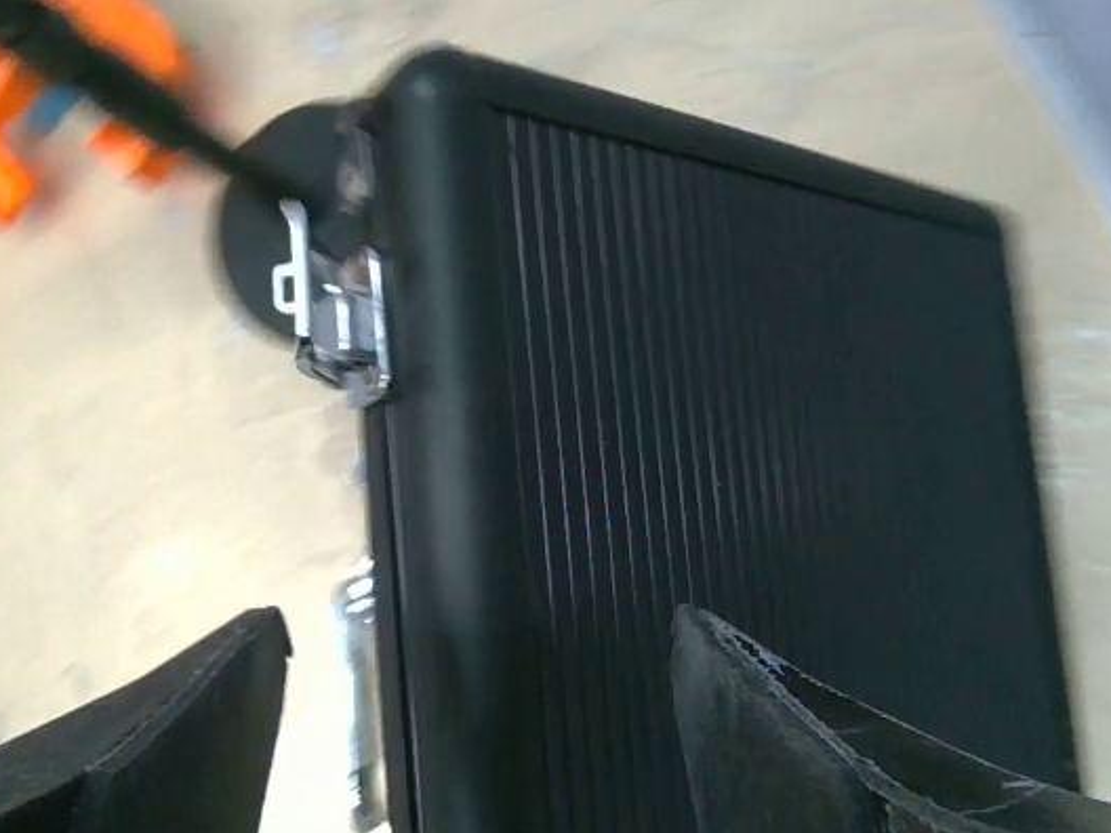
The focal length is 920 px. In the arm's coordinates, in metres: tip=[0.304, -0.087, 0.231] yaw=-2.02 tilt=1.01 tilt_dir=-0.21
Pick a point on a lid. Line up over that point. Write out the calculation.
Lid: at (710, 379)
Going straight down, the gripper lands at: (483, 676)
Offset right in the picture ~ 0.034 m
Offset up in the picture ~ 0.062 m
Picture right, in the arm's axes = (cos(yaw), sin(yaw)) = (cos(-2.02), sin(-2.02)) = (-0.434, -0.901)
Picture up, in the arm's axes = (-sin(yaw), cos(yaw)) = (0.901, -0.434)
Move = offset right * picture right + offset up * picture up = 0.034 * (-0.434, -0.901) + 0.062 * (0.901, -0.434) = (0.041, -0.058) m
Goal = tip + move = (0.304, -0.087) + (0.041, -0.058) = (0.345, -0.145) m
Length of the move = sqrt(0.041**2 + (-0.058)**2) = 0.071 m
Already lined up (within 0.02 m)? 0.071 >= 0.02, so no
